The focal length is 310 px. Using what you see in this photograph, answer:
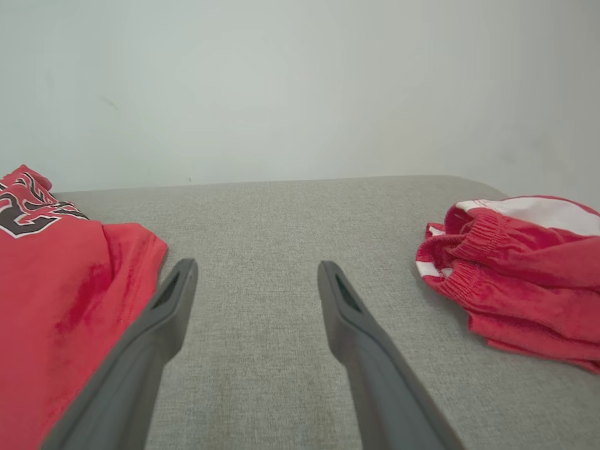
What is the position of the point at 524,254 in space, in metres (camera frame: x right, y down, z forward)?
(0.134, 0.018, 0.202)

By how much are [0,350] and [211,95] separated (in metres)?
0.536

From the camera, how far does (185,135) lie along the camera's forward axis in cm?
60.7

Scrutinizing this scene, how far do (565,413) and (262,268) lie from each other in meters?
0.198

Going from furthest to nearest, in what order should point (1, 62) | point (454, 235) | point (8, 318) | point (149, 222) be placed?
point (1, 62) → point (149, 222) → point (454, 235) → point (8, 318)

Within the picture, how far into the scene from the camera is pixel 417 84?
62.1 cm

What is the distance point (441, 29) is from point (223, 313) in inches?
24.76

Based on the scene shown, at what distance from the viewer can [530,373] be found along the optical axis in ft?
0.633

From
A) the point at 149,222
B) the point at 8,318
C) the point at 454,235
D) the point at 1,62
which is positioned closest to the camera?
the point at 8,318

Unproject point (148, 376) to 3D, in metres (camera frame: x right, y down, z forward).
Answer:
(-0.035, 0.035, 0.066)

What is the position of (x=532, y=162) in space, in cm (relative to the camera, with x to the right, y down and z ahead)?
(51.6, -13.9, 74.5)

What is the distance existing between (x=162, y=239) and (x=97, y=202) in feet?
0.472

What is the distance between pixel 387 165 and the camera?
705 mm

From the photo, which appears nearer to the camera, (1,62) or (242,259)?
(242,259)

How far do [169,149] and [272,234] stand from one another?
0.441m

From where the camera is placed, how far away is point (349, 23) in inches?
21.58

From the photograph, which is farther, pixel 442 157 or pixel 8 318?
pixel 442 157

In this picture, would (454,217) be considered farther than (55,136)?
No

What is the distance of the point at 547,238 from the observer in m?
0.221

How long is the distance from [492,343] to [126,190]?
16.43 inches

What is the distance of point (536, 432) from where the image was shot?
0.543 feet

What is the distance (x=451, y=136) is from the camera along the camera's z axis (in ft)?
2.255

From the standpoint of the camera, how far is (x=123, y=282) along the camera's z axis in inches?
7.99
